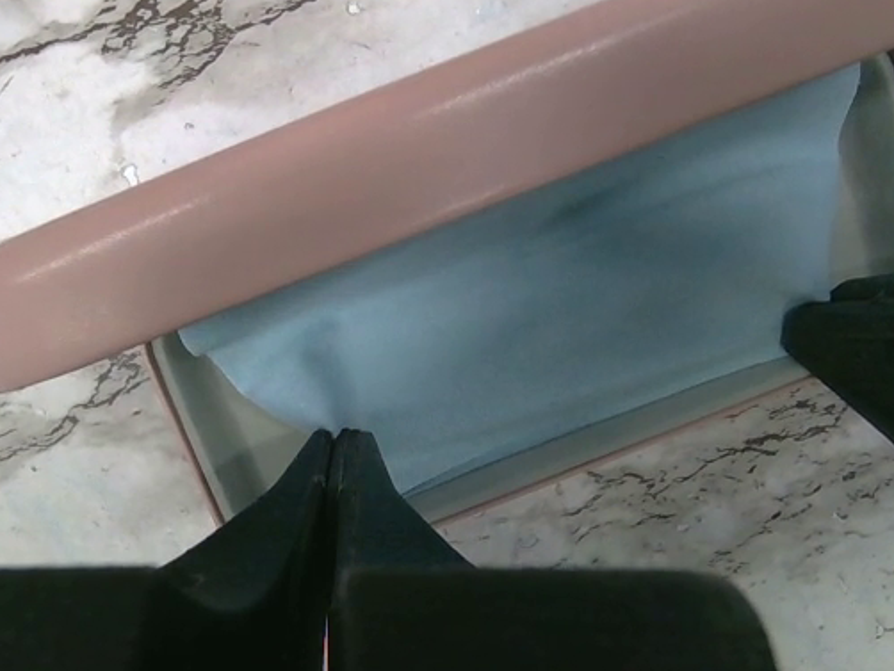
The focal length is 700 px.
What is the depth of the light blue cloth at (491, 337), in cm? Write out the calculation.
True size: about 12.3 cm
Edges: (282, 419), (837, 202)
Apparent size = sqrt((837 - 282)^2 + (419 - 202)^2) = 596 px
Distance = focal length * true size / apparent size = 700 * 12.3 / 596 = 14.4 cm
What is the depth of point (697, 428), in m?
0.158
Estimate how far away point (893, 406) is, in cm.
12.5
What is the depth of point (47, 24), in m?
0.144
